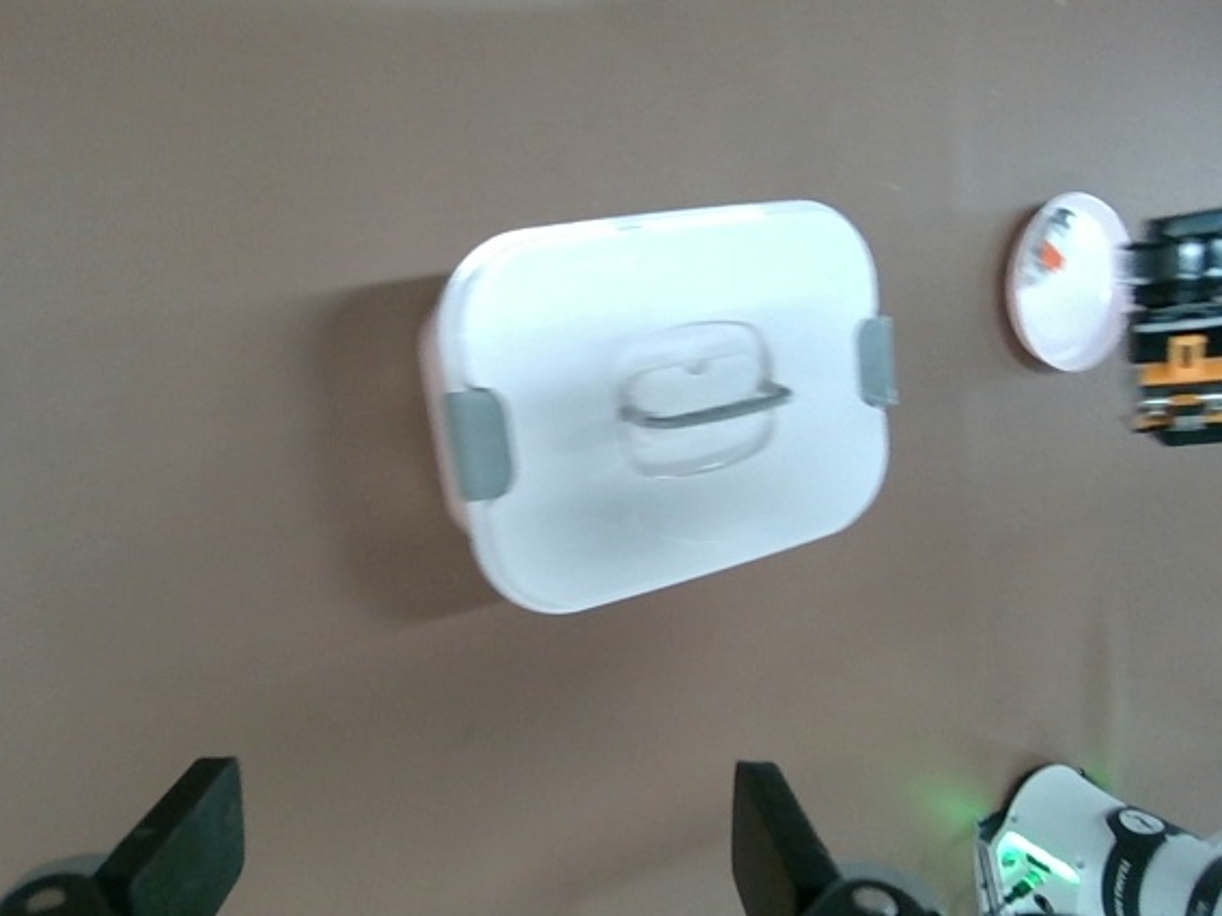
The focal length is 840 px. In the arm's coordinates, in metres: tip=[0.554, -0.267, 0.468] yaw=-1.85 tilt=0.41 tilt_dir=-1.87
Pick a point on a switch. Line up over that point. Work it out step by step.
Switch: at (1184, 367)
Where the gripper would land: (260, 527)
Gap right in the picture ≈ 0.372 m
Gap up in the picture ≈ 0.091 m
Picture right, in the arm's axes = (cos(yaw), sin(yaw)) = (cos(-1.85), sin(-1.85)) = (-0.276, -0.961)
Picture up, in the arm's axes = (-sin(yaw), cos(yaw)) = (0.961, -0.276)
Move = gap right · picture right + gap up · picture up = 0.372 · (-0.276, -0.961) + 0.091 · (0.961, -0.276) = (-0.015, -0.383) m
Goal = tip + move = (0.554, -0.267) + (-0.015, -0.383) = (0.539, -0.650) m
Length of the move = √((-0.015)² + (-0.383)²) = 0.383 m
Lined up before moving (within 0.02 m)? 0.383 ≥ 0.02, so no
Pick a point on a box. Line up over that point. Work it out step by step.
Box: at (576, 503)
Where the gripper would land: (260, 527)
Gap right in the picture ≈ 0.176 m
Gap up in the picture ≈ 0.020 m
Picture right, in the arm's axes = (cos(yaw), sin(yaw)) = (cos(-1.85), sin(-1.85)) = (-0.276, -0.961)
Picture up, in the arm's axes = (-sin(yaw), cos(yaw)) = (0.961, -0.276)
Move = gap right · picture right + gap up · picture up = 0.176 · (-0.276, -0.961) + 0.020 · (0.961, -0.276) = (-0.029, -0.175) m
Goal = tip + move = (0.554, -0.267) + (-0.029, -0.175) = (0.525, -0.442) m
Length of the move = √((-0.029)² + (-0.175)²) = 0.177 m
Lined up before moving (within 0.02 m)? 0.177 ≥ 0.02, so no
